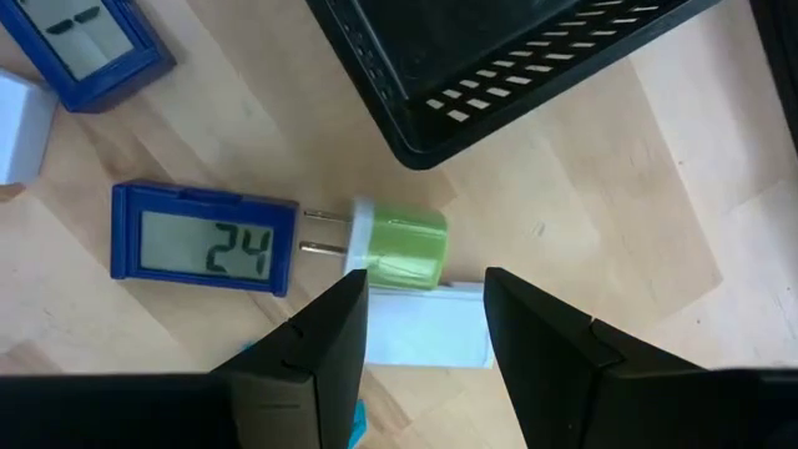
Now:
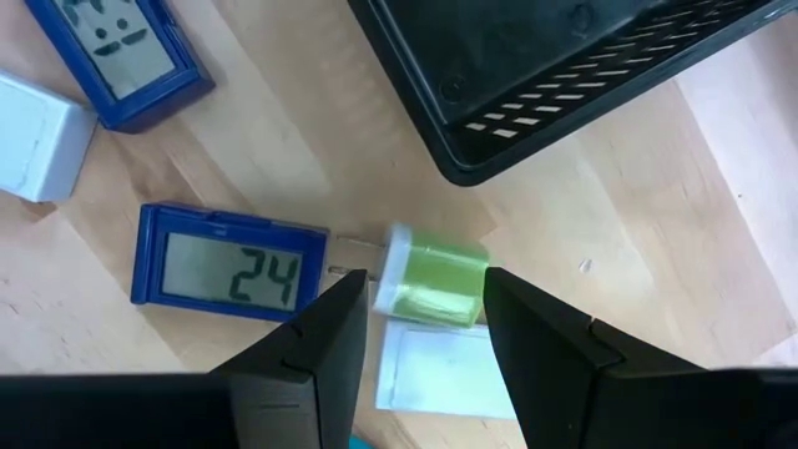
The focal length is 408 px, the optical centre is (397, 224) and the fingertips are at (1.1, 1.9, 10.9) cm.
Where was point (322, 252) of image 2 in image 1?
[292, 225]
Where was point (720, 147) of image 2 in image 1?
[665, 117]
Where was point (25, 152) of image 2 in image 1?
out of view
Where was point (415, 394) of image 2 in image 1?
[386, 349]
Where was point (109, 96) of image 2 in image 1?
[67, 76]
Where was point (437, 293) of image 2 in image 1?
[400, 260]
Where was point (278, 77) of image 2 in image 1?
[240, 53]
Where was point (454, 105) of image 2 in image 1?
[416, 80]
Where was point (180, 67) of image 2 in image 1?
[138, 47]
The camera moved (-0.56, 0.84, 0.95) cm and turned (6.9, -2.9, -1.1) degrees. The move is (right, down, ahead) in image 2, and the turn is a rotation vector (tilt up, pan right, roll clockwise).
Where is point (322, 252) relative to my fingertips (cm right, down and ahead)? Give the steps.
Match in image 1: (292, 225)
Lens distortion: small
With the camera's turn undone = (292, 225) rotated by (-6.9, 2.9, 1.1) degrees = (313, 272)
Parallax in y = 272 - 252 = 20 px
Pixels from centre = 272 - 224 = 48 px
Depth = (focal length * move down - pixels from centre * move ahead) / parallax = (408 * 0.84 - 48 * 0.95) / 20 = (342.72 - 45.6) / 20 = 297.12 / 20 = 14.9 cm
Right of the camera = (x - centre x) * depth / focal length = (322 - 397) * 14.9 / 408 = -2.7 cm
Down from the camera = (y - centre y) * depth / focal length = (252 - 224) * 14.9 / 408 = 1.0 cm
From the fingertips = (right, down, depth) - fingertips = (-2.7, 1.0, 14.9) - (1.1, 1.9, 10.9) = (-3.8, -0.9, 4.0) cm
If I closed now, would that point be between the fingertips? no
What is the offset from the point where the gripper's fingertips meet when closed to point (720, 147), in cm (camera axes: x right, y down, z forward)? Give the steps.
Match in image 1: (665, 117)
Lens distortion: small
With the camera's turn undone = (665, 117) rotated by (-6.9, 2.9, 1.1) degrees = (690, 171)
Parallax in x = 690 - 720 = -30 px
Pixels from centre = 690 - 397 = 293 px
Depth = (focal length * move right - pixels from centre * move ahead) / parallax = (408 * (-0.56) - 293 * 0.95) / (-30) = (-228.48 - 278.35) / (-30) = -506.83 / (-30) = 16.9 cm
Right of the camera ~ 13.6 cm
Down from the camera ~ -3.2 cm
From the fingertips = (right, down, depth) - fingertips = (13.6, -3.2, 16.9) - (1.1, 1.9, 10.9) = (12.5, -5.1, 6.0) cm
If I closed now, would that point be between the fingertips? no
